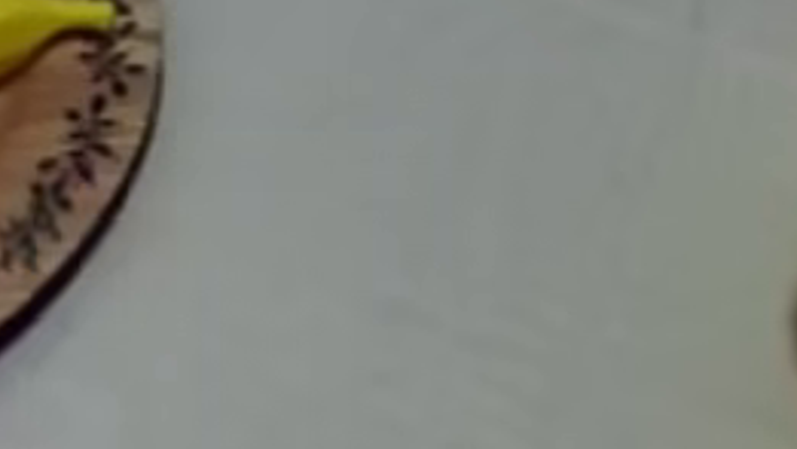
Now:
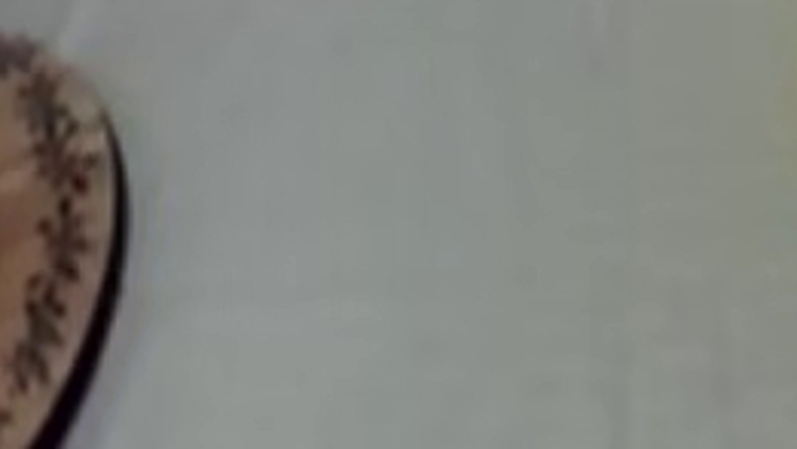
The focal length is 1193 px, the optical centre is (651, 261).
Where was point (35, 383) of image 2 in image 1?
[20, 265]
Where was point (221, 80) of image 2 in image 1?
[280, 46]
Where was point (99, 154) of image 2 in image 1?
[145, 67]
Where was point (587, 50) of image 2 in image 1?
[616, 167]
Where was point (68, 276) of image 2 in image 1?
[82, 175]
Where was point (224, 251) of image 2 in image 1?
[234, 215]
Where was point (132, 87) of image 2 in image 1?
[195, 12]
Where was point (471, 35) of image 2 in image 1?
[519, 107]
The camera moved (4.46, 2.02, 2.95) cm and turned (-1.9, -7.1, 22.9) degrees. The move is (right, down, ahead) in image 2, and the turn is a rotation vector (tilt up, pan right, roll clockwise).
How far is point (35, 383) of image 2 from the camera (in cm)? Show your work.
Match in image 1: (20, 265)
Lens distortion: too large to triangulate
Depth by eye ≈ 31.1 cm
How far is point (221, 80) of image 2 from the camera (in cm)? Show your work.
Match in image 1: (280, 46)
Lens distortion: too large to triangulate
Depth by eye ≈ 39.9 cm
